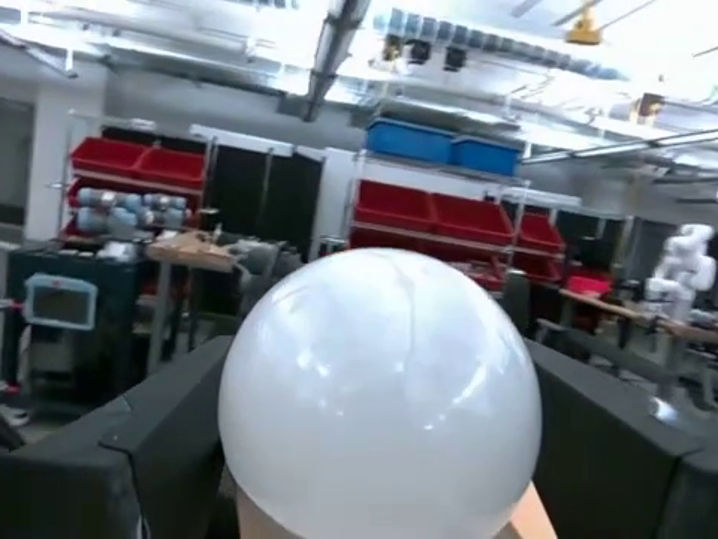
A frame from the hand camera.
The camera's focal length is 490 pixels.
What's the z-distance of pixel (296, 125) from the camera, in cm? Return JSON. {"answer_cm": 493.3}
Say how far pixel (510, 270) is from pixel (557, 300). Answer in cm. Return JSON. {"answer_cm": 62.7}
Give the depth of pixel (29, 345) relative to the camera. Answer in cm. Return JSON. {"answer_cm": 226.3}
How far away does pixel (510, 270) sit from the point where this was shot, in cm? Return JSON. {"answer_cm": 362.4}
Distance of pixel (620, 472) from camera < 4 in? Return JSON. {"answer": true}
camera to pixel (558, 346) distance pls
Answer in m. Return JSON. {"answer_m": 3.855}
